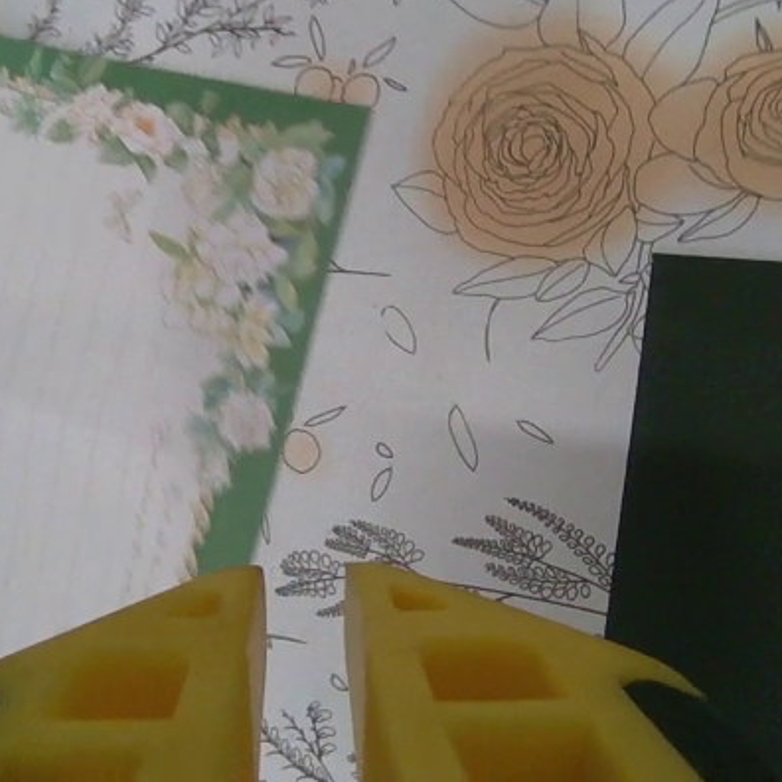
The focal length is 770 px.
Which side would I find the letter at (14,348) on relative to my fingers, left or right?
left
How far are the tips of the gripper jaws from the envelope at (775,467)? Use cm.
8.7
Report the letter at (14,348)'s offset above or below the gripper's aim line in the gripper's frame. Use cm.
2.1 down
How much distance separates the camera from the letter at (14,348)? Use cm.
19.8
